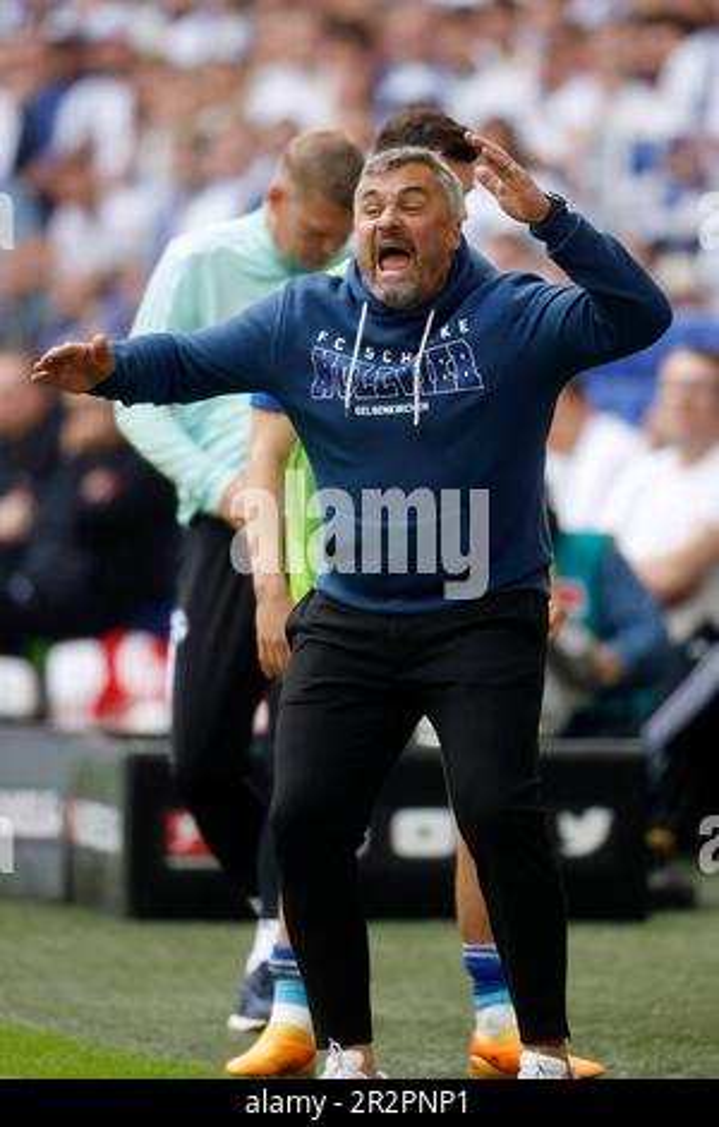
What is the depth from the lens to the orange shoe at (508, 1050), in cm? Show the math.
Edges: (469, 1064), (604, 1067)
Real span across the view ≈ 28.2 cm
Apparent span = sqrt((604 - 469)^2 + (1067 - 1064)^2) = 135 px
Focal length ≈ 5590 px
Distance from the camera = focal length * real span / apparent span = 5590 * 28.2 / 135 = 1167.7 cm
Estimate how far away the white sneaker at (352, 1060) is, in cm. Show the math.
Edges: (318, 1076), (385, 1075)
Real span across the view ≈ 12.6 cm
Apparent span = sqrt((385 - 318)^2 + (1076 - 1075)^2) = 67 px
Distance from the camera = focal length * real span / apparent span = 5590 * 12.6 / 67 = 1051.3 cm
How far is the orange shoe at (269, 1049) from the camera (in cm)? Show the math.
Edges: (226, 1063), (315, 1062)
Real span across the view ≈ 18.5 cm
Apparent span = sqrt((315 - 226)^2 + (1063 - 1062)^2) = 89 px
Distance from the camera = focal length * real span / apparent span = 5590 * 18.5 / 89 = 1162.0 cm
